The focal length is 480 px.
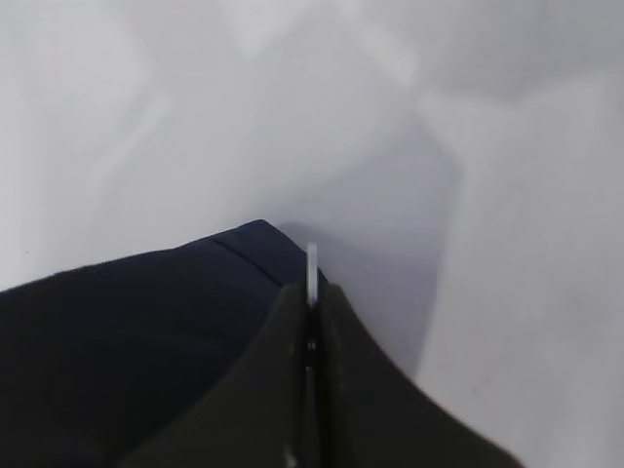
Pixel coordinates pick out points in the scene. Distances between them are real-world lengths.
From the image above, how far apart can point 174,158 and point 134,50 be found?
0.321ft

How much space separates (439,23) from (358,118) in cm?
7.1

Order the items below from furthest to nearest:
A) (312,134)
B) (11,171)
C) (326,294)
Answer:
(11,171)
(312,134)
(326,294)

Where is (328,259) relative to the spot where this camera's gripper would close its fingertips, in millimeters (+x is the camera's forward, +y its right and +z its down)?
(171, 10, 1)

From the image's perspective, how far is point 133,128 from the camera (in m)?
0.364

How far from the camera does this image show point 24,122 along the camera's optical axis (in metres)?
0.405

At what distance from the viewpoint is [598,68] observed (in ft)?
0.815

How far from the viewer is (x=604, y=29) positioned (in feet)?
0.819

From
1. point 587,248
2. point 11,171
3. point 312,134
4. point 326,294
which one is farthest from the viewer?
point 11,171

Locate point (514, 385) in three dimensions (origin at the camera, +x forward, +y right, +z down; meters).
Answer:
(0.246, 0.102, 0.086)

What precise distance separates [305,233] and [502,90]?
0.459ft

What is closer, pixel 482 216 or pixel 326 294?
pixel 326 294

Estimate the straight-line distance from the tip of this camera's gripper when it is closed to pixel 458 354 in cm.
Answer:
16.5

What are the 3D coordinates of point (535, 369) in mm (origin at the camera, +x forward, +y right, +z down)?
(243, 112, 77)

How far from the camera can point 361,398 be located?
0.072 metres

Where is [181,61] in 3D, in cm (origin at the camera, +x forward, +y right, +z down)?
(35.5, -9.8, -11.4)

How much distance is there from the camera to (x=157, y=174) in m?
0.350

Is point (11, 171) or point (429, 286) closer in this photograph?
point (429, 286)

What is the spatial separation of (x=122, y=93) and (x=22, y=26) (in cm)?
14.0

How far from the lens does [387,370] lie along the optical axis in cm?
8.1

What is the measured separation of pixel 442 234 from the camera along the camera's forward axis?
26.8 centimetres

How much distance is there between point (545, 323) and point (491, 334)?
27 mm

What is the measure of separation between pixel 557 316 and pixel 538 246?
3.6 cm

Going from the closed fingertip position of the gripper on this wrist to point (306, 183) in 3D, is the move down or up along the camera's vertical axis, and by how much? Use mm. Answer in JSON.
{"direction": "up", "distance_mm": 46}

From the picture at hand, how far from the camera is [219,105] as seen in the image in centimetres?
33.7

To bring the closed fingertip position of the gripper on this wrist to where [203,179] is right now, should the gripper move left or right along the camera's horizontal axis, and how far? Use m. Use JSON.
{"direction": "left", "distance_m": 0.076}

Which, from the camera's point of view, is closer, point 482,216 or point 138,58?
point 482,216
